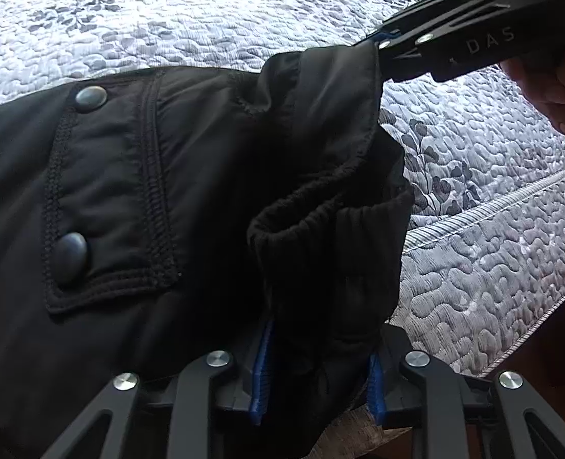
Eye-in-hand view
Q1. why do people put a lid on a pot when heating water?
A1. The lid traps heat and steam, so the water boils sooner and uses less energy.

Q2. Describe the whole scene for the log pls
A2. A dark garment is spread over a light quilted cover with a leafy print. One gripper is at the bottom of the frame with its jaws on either side of a gathered part of the fabric, and another tool reaches in from the top right at the garment's edge. Part of a hand shows at the right edge.

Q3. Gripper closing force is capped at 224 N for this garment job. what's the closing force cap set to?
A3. The closing force is capped at 224 N.

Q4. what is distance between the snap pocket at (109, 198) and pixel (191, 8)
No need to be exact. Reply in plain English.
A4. A straight line from the snap pocket at (109, 198) to pixel (191, 8) would be 355 mm long.

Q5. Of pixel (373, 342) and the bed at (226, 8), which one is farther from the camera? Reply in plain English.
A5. Between the bed at (226, 8) and pixel (373, 342), the more distant from the lens is the bed at (226, 8).

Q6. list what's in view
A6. A black garment with elasticated edging and metal snaps, a quilted pale cover under it, gripper jaws at the bottom, and a second black gripper with part of a hand at the top right.

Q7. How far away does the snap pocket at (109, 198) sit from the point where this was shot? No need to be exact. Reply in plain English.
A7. The camera is separated from the snap pocket at (109, 198) by 96 mm.

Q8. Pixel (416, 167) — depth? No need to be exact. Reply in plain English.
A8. In this image, the depth of pixel (416, 167) is roughly 278 mm.

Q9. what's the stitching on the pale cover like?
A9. Wavy, squiggly quilting

